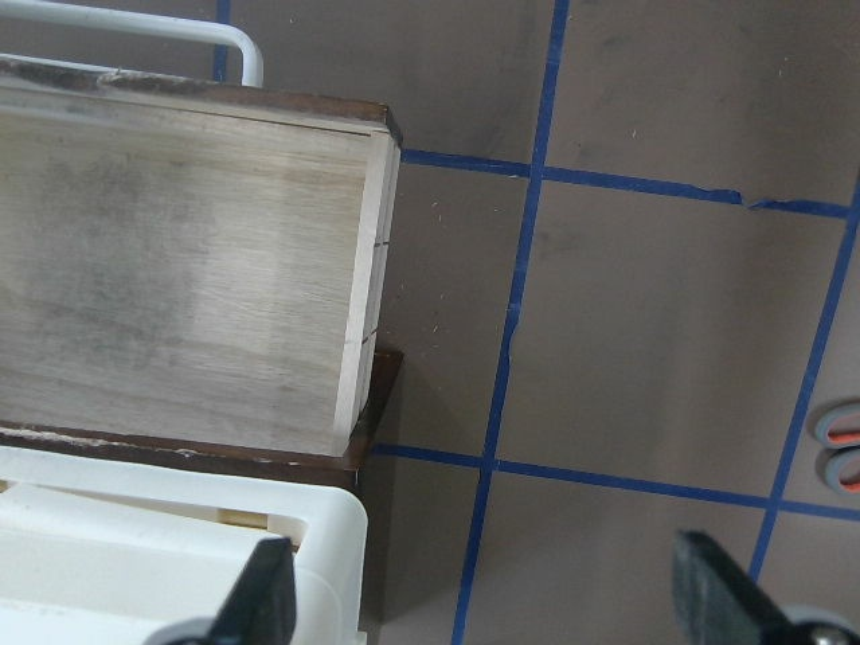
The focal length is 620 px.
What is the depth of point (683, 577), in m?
0.140
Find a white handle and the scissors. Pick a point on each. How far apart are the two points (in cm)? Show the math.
White handle: pixel (237, 36), depth ≈ 31.9 cm
Scissors: pixel (837, 429), depth ≈ 49.8 cm
Gap in the image plane ≈ 48.4 cm
Depth gap = 49.8 - 31.9 = 17.9 cm
Total distance = √(gap in the image plane² + depth gap²) = √(48.4² + 17.9²) = 51.6 cm
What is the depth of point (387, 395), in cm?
40.8
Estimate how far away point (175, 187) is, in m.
0.368
